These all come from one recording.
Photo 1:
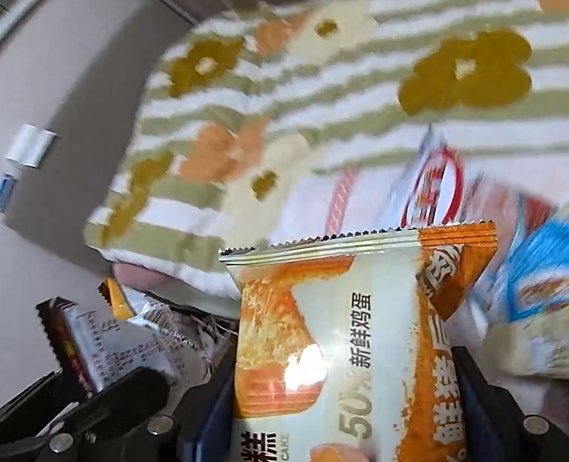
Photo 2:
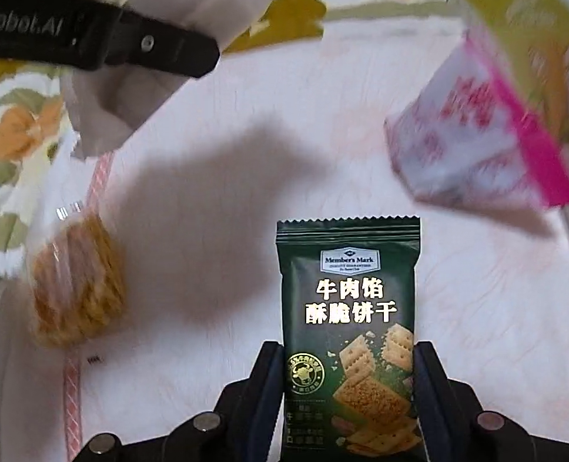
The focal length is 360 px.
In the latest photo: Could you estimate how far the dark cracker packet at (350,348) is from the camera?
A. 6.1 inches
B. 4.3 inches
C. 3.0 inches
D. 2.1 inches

B

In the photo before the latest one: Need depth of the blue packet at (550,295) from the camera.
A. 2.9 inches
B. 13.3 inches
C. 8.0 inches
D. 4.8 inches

D

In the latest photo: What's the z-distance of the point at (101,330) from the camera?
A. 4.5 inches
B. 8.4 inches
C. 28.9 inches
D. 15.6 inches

B

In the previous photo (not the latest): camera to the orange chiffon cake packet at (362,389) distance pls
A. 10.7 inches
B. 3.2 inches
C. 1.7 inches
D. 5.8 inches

B

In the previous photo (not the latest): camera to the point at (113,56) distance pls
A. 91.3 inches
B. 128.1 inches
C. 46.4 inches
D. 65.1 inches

C

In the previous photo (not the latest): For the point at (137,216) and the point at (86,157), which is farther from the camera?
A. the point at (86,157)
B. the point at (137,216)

A

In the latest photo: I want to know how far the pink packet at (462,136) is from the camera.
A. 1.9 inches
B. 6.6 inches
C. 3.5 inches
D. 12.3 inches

B

